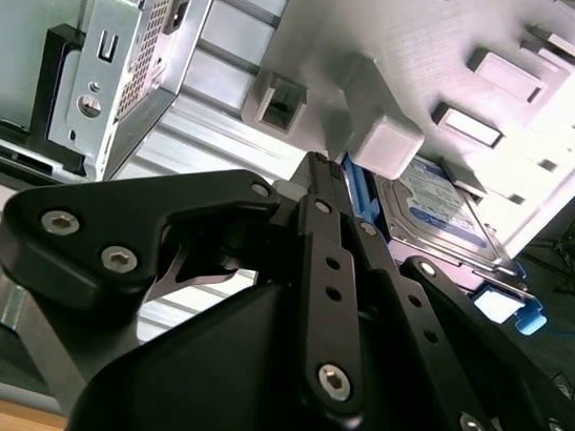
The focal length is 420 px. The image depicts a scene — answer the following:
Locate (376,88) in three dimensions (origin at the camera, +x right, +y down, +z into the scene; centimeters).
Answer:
(5.3, -7.6, 24.6)

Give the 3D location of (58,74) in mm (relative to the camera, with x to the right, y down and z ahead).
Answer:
(-91, -56, 162)

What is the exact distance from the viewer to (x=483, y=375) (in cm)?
9.8

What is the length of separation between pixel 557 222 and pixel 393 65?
1306 millimetres

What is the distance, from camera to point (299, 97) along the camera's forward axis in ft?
1.028

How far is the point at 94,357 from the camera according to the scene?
6.9 cm

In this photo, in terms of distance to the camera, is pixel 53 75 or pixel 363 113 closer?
pixel 53 75

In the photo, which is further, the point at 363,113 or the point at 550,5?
the point at 550,5

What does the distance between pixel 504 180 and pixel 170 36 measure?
30.7 centimetres

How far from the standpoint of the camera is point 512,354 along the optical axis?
10.0 cm

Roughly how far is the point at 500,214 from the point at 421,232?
20.5 cm

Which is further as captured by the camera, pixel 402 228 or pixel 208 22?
pixel 208 22

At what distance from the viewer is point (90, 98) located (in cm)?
16.5

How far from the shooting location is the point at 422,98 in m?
0.329

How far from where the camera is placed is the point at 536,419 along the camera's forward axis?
0.267ft

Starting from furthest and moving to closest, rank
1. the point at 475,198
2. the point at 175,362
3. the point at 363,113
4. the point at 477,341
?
1. the point at 475,198
2. the point at 363,113
3. the point at 477,341
4. the point at 175,362

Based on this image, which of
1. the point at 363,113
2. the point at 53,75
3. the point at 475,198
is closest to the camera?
the point at 53,75

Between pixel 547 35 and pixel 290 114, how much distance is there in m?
0.187

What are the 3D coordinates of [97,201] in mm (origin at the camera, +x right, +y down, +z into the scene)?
(-38, -3, 83)

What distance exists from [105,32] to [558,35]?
0.312m

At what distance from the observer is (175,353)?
0.213ft

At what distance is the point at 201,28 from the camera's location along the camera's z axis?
30.3cm

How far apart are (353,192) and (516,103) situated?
0.164m
